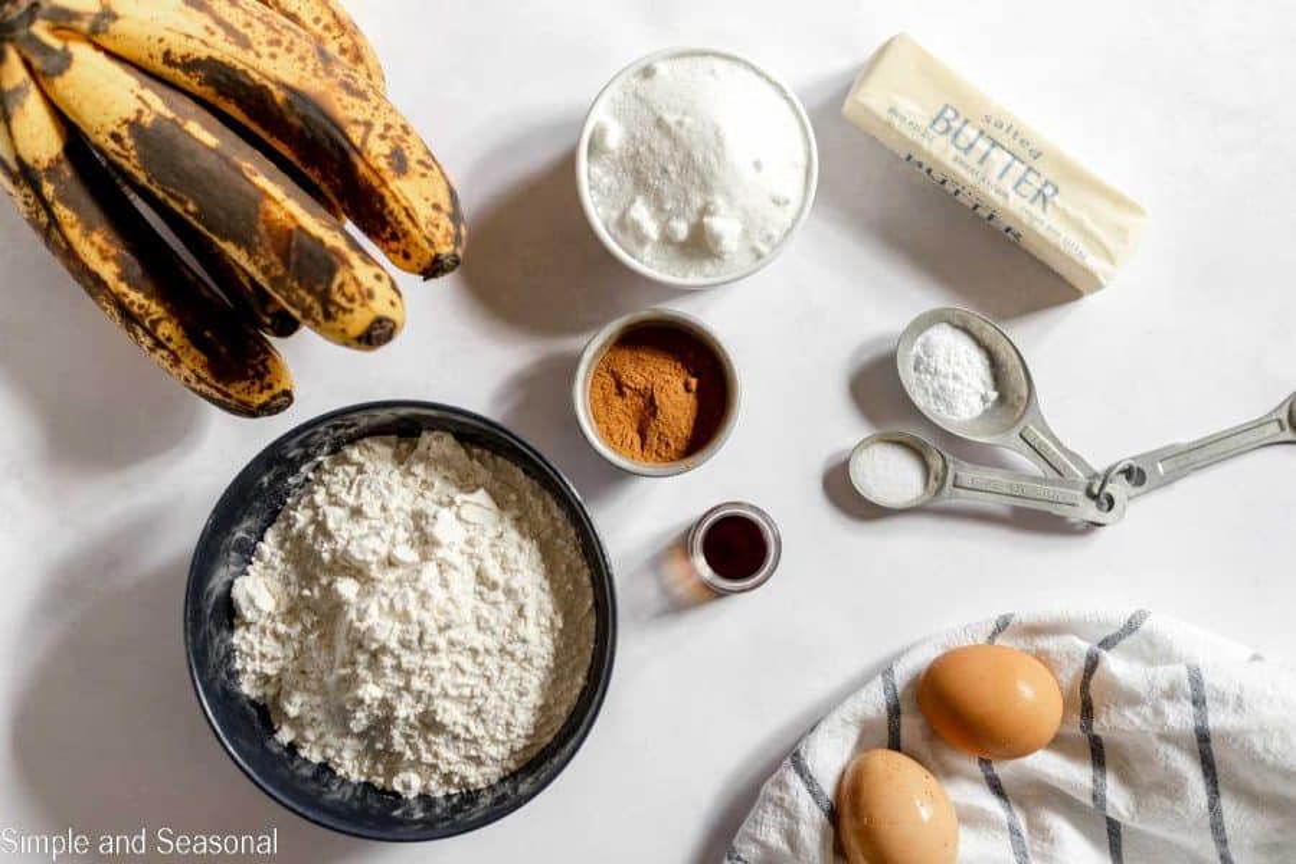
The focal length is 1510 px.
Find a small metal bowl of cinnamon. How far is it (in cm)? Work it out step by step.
Location: (655, 393)
Edges: (617, 320), (696, 467)
Apparent span = √((696 - 617)² + (467 - 320)²) = 167 px
Real span ≈ 6.4 cm
Depth = focal length × real span / apparent span = 1510 × 6.4 / 167 = 57.9 cm
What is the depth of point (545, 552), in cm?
56.4
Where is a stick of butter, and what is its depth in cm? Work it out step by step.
Location: (995, 164)
Edges: (866, 66), (1125, 259)
Apparent span = √((1125 - 866)² + (259 - 66)²) = 323 px
Real span ≈ 12.6 cm
Depth = focal length × real span / apparent span = 1510 × 12.6 / 323 = 58.9 cm
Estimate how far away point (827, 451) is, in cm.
60.5
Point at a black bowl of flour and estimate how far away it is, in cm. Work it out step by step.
Location: (254, 717)
Edges: (314, 419), (418, 838)
Apparent span = √((418 - 314)² + (838 - 419)²) = 432 px
Real span ≈ 15.7 cm
Depth = focal length × real span / apparent span = 1510 × 15.7 / 432 = 54.9 cm
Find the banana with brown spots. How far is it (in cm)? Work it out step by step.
Location: (218, 189)
Edges: (19, 30), (396, 333)
Apparent span = √((396 - 19)² + (333 - 30)²) = 484 px
Real span ≈ 15.3 cm
Depth = focal length × real span / apparent span = 1510 × 15.3 / 484 = 47.7 cm
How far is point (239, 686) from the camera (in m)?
0.556
